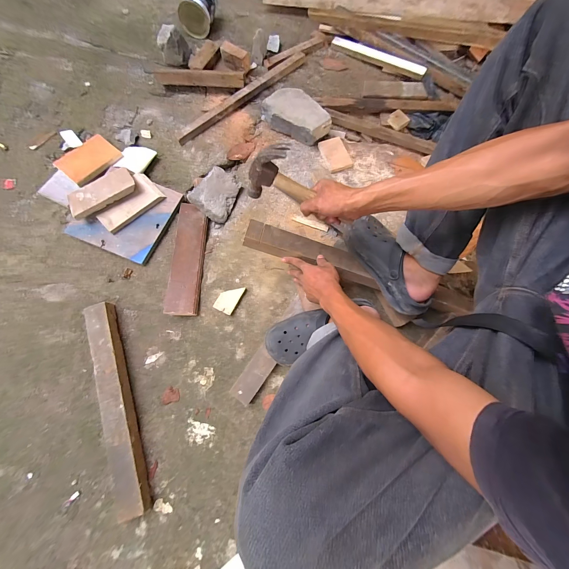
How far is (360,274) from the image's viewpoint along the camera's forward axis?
62.8 cm

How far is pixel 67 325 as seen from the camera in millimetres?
701

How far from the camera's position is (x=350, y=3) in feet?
3.212

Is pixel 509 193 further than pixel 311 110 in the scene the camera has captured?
No

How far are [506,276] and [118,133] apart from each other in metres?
1.113

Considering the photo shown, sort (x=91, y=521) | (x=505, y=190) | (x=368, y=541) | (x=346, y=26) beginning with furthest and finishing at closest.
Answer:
(x=346, y=26)
(x=91, y=521)
(x=505, y=190)
(x=368, y=541)

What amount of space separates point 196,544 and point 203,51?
1470mm

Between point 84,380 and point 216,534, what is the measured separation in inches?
19.33

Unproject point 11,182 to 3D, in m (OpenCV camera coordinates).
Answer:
(-0.847, -0.315, 0.800)

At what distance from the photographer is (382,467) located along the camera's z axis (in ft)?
0.764

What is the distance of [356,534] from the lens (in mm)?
200

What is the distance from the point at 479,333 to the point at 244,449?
575 millimetres

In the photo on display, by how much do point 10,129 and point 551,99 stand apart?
137.9cm

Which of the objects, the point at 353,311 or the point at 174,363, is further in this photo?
the point at 174,363

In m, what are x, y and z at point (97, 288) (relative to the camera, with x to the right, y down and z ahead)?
(-0.524, 0.012, 0.724)

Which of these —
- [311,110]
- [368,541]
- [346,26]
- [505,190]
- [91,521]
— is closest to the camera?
[368,541]

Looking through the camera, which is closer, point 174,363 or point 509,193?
point 509,193

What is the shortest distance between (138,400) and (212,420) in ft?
0.659

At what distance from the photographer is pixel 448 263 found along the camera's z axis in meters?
0.514

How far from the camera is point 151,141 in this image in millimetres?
852

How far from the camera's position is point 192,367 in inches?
26.89

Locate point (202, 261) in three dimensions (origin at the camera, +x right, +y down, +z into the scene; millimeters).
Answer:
(-241, -69, 761)

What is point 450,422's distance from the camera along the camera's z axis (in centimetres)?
22.5
